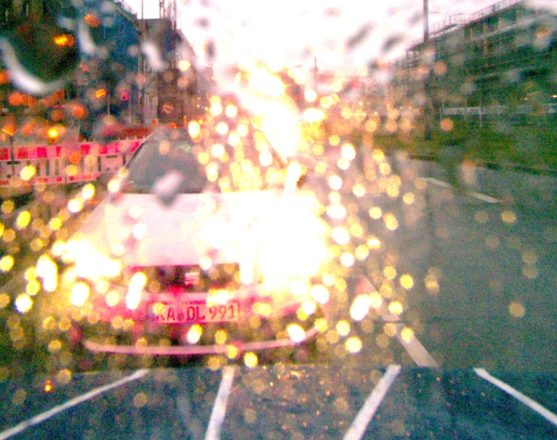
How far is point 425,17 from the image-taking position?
87.3ft

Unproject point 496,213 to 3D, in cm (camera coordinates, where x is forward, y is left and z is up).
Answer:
(825, -343, 20)

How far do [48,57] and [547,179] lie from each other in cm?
2161

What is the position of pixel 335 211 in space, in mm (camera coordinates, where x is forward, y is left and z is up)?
(8413, -909, 198)

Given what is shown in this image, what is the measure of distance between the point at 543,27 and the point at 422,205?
78952mm

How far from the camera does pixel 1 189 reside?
10029 mm

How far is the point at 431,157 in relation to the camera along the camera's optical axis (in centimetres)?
1592

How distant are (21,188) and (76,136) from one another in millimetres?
11710

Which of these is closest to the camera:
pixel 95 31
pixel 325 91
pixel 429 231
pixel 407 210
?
pixel 429 231

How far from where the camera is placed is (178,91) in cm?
3418

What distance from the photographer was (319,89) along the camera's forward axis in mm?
65977

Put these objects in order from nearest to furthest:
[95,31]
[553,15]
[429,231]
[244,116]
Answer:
[429,231] < [244,116] < [95,31] < [553,15]

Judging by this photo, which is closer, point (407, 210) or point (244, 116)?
point (407, 210)

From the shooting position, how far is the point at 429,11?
26612 millimetres

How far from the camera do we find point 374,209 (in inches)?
334

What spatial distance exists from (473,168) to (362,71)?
101 feet

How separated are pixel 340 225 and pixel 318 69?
61.5 metres

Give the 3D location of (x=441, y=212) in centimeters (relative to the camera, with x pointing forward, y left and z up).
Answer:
(829, -259, 21)

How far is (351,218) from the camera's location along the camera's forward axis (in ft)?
26.0

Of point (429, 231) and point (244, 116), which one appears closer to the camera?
point (429, 231)

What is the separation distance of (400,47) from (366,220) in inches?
1069

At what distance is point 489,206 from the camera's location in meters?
8.58

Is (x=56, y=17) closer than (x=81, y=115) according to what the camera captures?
Yes
